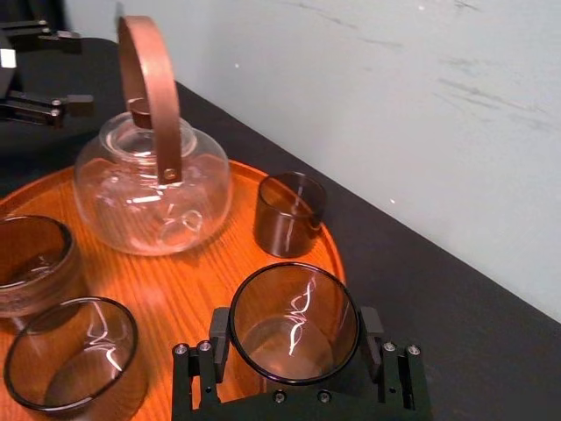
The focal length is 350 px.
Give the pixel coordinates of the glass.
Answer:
[294,306]

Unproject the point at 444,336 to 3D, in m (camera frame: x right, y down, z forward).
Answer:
(0.143, 0.106, 0.302)

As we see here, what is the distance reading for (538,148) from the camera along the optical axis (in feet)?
0.966

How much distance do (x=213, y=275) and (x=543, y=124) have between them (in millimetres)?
311

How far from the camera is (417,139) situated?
366 millimetres

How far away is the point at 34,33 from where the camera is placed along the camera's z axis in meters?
0.303

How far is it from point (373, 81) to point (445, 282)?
0.226m

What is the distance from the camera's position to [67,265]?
0.236 metres

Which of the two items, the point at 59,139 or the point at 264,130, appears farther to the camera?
the point at 264,130

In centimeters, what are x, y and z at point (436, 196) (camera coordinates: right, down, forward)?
(16.9, -2.2, 37.7)

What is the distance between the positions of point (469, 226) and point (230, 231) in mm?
253

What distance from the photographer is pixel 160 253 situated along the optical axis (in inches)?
11.89

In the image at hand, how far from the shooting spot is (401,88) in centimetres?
35.4

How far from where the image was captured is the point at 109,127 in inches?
11.60

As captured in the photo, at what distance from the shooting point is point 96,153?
29.1 centimetres

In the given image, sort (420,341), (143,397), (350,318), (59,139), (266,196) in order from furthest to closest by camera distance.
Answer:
(59,139) > (266,196) > (420,341) > (143,397) > (350,318)

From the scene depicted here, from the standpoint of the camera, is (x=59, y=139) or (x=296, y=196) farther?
(x=59, y=139)

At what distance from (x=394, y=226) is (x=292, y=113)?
20.6 centimetres
